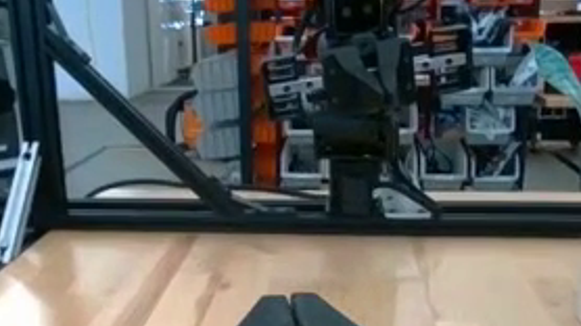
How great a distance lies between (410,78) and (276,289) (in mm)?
229

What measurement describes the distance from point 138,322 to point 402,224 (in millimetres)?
334

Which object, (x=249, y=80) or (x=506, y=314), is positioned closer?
(x=506, y=314)

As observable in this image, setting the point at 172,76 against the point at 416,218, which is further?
the point at 172,76

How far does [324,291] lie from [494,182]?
6.087 feet

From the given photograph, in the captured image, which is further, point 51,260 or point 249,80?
point 249,80

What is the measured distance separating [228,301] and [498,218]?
333 mm

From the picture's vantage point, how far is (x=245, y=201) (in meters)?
0.790

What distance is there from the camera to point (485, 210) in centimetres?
79.7

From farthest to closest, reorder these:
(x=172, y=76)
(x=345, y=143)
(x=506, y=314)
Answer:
(x=172, y=76) → (x=345, y=143) → (x=506, y=314)

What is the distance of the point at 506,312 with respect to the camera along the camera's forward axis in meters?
0.569

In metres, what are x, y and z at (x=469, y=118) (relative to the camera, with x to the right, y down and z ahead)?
(0.584, -0.145, 2.334)

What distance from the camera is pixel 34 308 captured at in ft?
1.880

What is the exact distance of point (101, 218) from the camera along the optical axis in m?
0.791

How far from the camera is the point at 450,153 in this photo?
2409 millimetres

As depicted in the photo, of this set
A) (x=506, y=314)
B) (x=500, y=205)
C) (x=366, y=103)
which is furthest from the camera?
(x=500, y=205)

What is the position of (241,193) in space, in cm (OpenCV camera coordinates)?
(-6.7, 4.1, 88.9)

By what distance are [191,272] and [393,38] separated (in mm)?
289

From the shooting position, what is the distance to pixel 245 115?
2.802m

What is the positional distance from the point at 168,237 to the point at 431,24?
1.732 m

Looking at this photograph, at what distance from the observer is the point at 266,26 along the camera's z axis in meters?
2.702

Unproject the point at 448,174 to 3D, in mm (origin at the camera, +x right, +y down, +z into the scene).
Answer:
(534, 43, 2402)

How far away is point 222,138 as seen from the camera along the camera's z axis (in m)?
2.930
